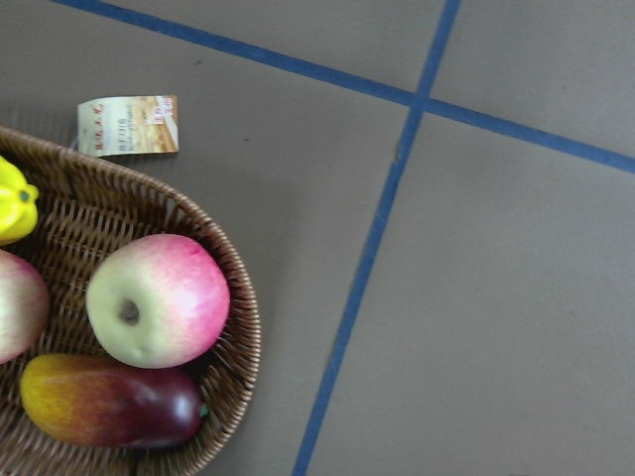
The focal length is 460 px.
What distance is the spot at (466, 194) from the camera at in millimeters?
roughly 324 millimetres

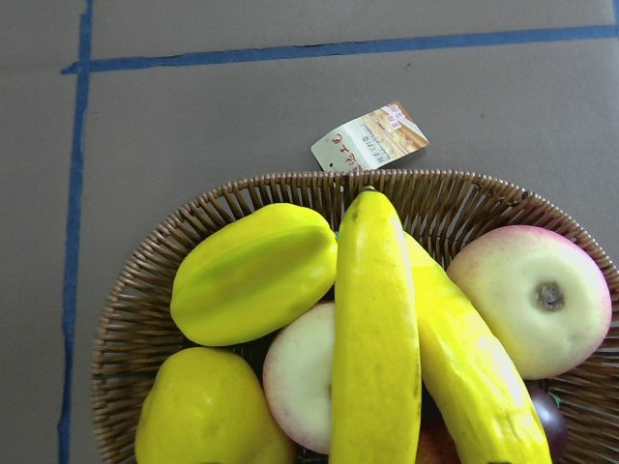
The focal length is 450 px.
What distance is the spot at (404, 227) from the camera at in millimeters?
roughly 289 millimetres

